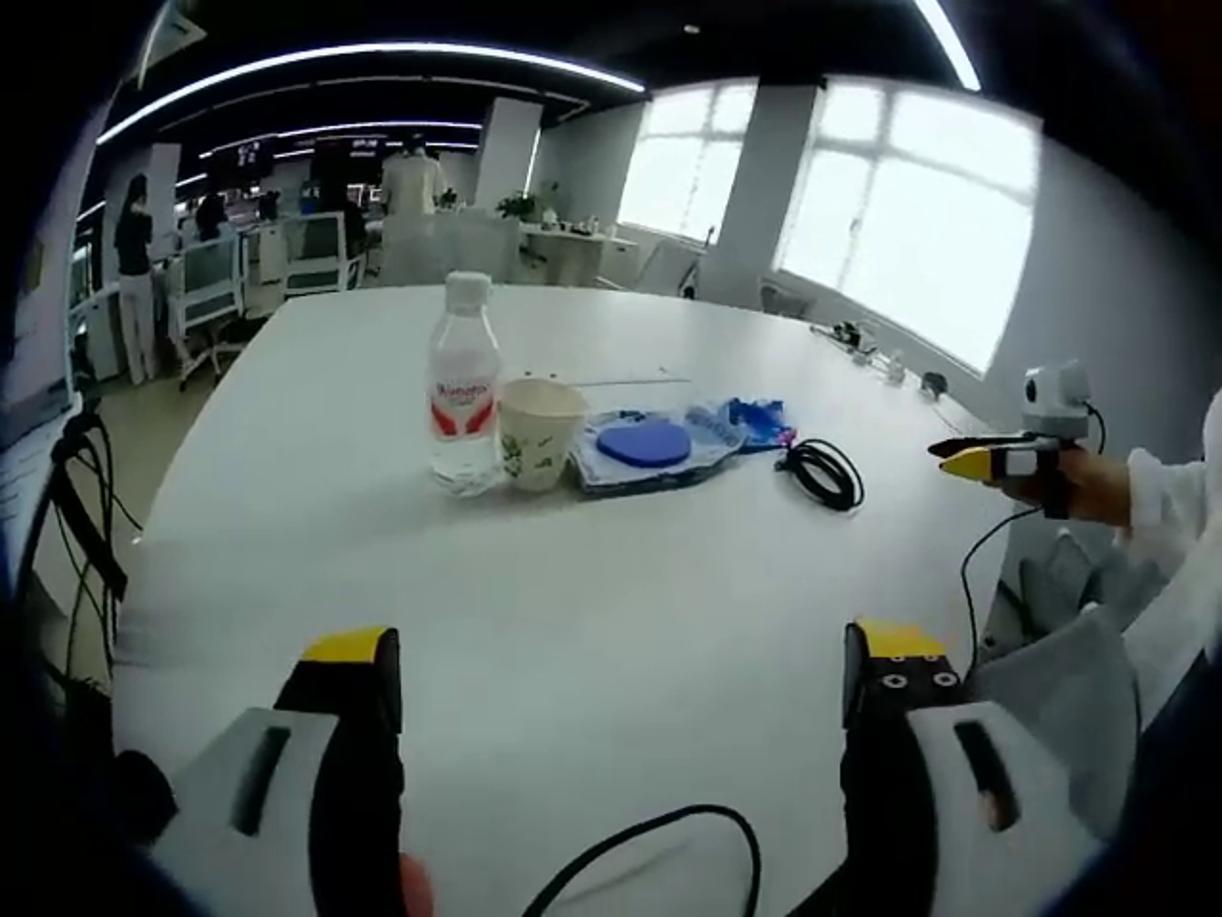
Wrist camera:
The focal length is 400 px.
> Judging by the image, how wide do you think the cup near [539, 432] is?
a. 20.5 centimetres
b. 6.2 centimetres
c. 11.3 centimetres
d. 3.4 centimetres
b
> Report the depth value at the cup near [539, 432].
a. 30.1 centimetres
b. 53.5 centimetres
a
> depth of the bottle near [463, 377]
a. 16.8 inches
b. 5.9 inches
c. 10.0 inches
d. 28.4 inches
c
